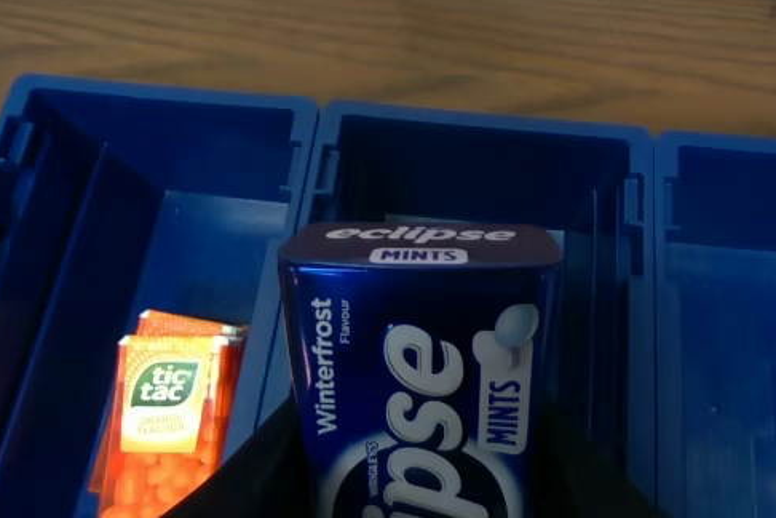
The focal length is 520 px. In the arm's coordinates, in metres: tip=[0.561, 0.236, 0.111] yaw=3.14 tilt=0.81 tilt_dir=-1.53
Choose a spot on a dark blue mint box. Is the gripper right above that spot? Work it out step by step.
Dark blue mint box: pixel (419, 366)
Going straight down, the gripper lands at: (442, 396)
Gap right in the picture ≈ -0.001 m
Gap up in the picture ≈ 0.003 m
Picture right, in the arm's axes = (cos(yaw), sin(yaw)) = (cos(3.14), sin(3.14)) = (-1.000, 0.002)
Picture up, in the arm's axes = (-sin(yaw), cos(yaw)) = (-0.002, -1.000)
Move = gap right × picture right + gap up × picture up = -0.001 × (-1.000, 0.002) + 0.003 × (-0.002, -1.000) = (0.001, -0.003) m
New position = tip + move = (0.561, 0.236) + (0.001, -0.003) = (0.562, 0.233) m
Length of the move = √(0.001² + (-0.003)²) = 0.003 m
Lined up (within 0.02 m)? 0.003 < 0.02, so yes
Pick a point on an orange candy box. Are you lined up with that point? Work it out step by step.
Orange candy box: pixel (173, 406)
Going straight down, the gripper lands at: (442, 396)
Gap right in the picture ≈ -0.089 m
Gap up in the picture ≈ -0.005 m
Picture right, in the arm's axes = (cos(yaw), sin(yaw)) = (cos(3.14), sin(3.14)) = (-1.000, 0.002)
Picture up, in the arm's axes = (-sin(yaw), cos(yaw)) = (-0.002, -1.000)
Move = gap right × picture right + gap up × picture up = -0.089 × (-1.000, 0.002) + (-0.005) × (-0.002, -1.000) = (0.089, 0.005) m
New position = tip + move = (0.561, 0.236) + (0.089, 0.005) = (0.650, 0.241) m
Length of the move = √(0.089² + 0.005²) = 0.089 m
Lined up (within 0.02 m)? 0.089 ≥ 0.02, so no
